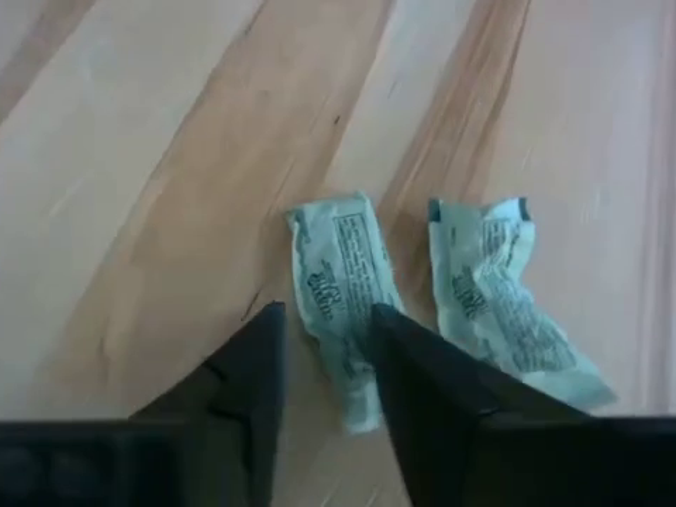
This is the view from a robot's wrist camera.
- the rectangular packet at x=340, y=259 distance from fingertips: 2 cm
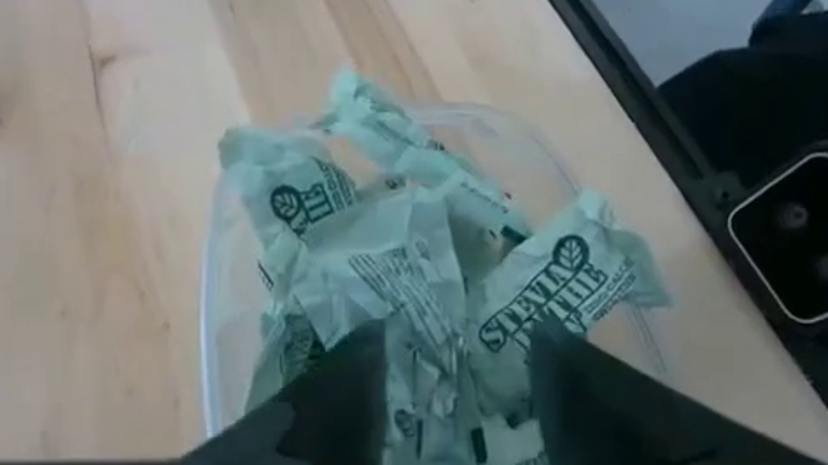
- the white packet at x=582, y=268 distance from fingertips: 3 cm
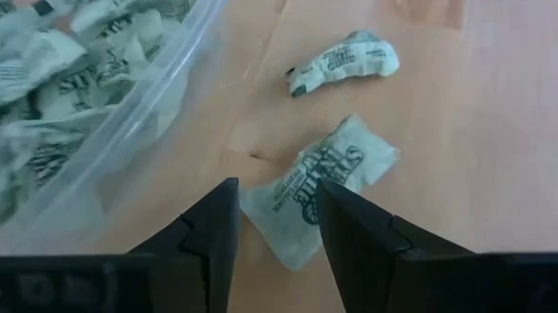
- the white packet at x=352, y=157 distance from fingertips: 3 cm
